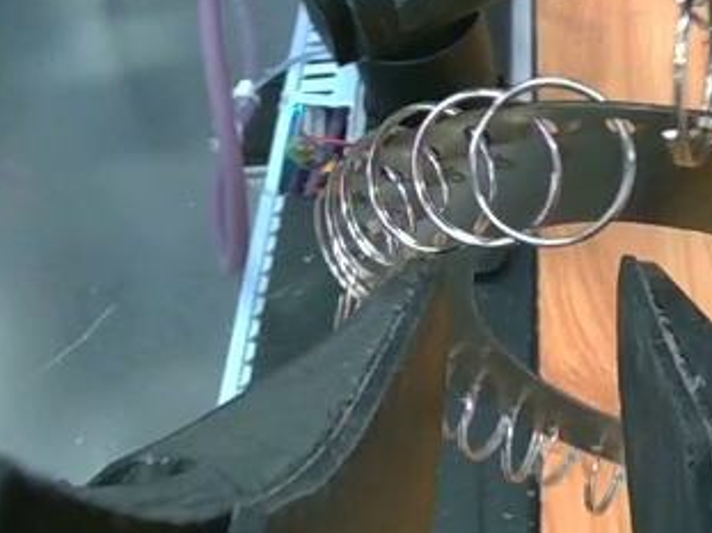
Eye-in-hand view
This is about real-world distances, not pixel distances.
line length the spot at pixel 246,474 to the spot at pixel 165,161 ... 44.7 cm
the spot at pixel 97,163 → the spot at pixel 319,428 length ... 45.5 cm
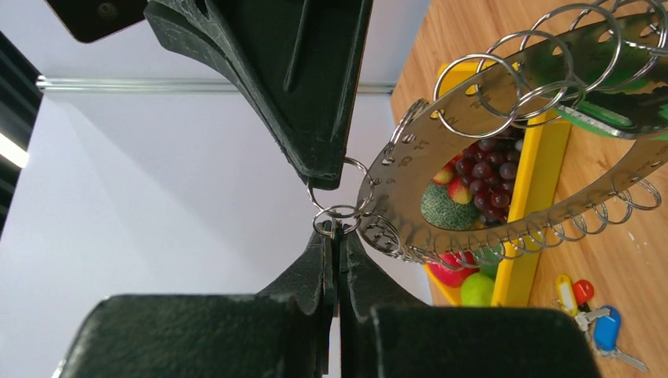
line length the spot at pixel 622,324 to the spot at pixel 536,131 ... 21.1 cm
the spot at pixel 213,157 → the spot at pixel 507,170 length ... 70.1 cm
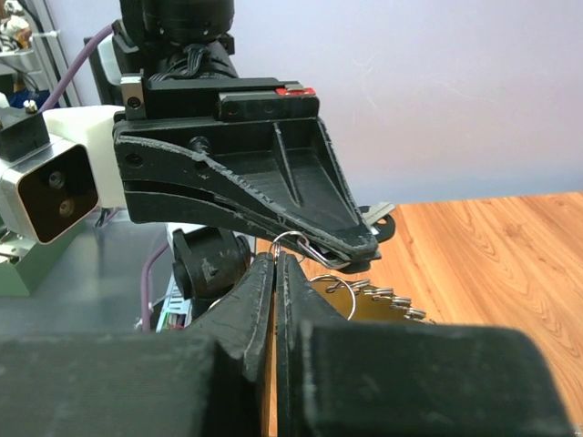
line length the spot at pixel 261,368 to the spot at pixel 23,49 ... 75.5 cm
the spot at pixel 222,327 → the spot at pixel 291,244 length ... 9.5 cm
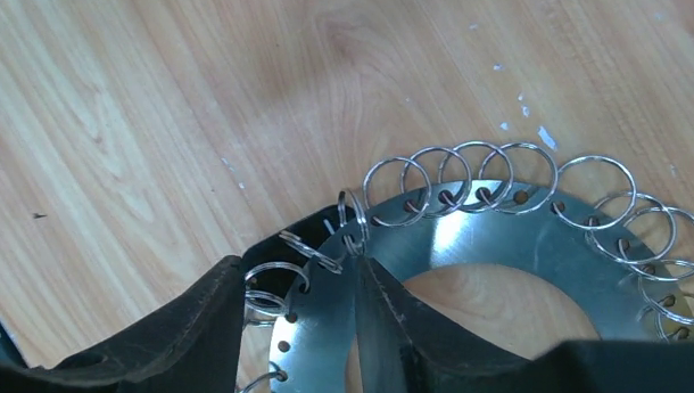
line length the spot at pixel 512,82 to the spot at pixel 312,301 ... 9.5 cm
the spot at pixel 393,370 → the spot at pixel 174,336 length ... 3.8 cm
